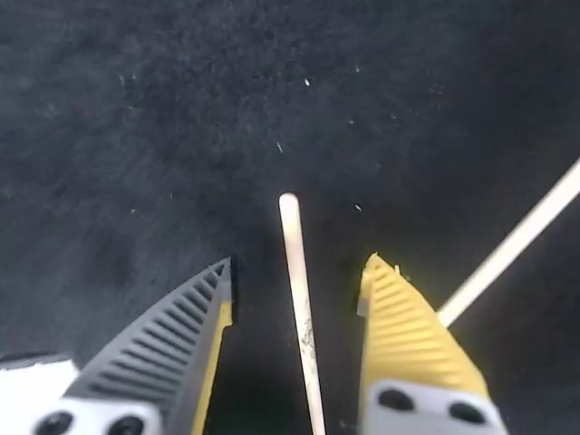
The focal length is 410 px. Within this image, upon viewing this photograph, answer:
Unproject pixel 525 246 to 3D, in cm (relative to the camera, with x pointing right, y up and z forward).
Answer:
(8.3, -1.0, 14.4)

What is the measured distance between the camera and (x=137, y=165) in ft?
0.423

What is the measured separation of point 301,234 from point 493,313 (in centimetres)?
8.2

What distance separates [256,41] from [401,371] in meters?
0.089

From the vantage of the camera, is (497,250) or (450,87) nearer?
(450,87)

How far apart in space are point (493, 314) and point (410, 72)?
0.330ft

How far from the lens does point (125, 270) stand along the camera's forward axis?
0.152m

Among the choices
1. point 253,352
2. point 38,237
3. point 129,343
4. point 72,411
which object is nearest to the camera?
point 72,411

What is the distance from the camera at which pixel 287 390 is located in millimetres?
186

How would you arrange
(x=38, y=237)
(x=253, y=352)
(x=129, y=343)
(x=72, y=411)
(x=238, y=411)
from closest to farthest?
(x=72, y=411), (x=129, y=343), (x=38, y=237), (x=253, y=352), (x=238, y=411)

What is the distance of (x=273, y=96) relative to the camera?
0.118 meters

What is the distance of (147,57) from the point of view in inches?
4.43

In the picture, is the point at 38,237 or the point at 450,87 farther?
the point at 38,237

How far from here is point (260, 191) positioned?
133mm

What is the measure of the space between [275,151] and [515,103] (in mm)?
72

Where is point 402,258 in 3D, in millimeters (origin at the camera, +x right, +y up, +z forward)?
(41, -15, 148)

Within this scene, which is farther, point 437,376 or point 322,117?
point 322,117

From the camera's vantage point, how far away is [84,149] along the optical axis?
0.415 feet

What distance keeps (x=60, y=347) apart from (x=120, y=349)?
0.338 feet

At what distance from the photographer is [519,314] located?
0.521 ft

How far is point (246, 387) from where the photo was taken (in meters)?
0.186

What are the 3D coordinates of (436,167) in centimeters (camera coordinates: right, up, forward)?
(4.6, 1.6, 12.8)

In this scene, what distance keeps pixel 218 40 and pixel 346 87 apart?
3.7 centimetres
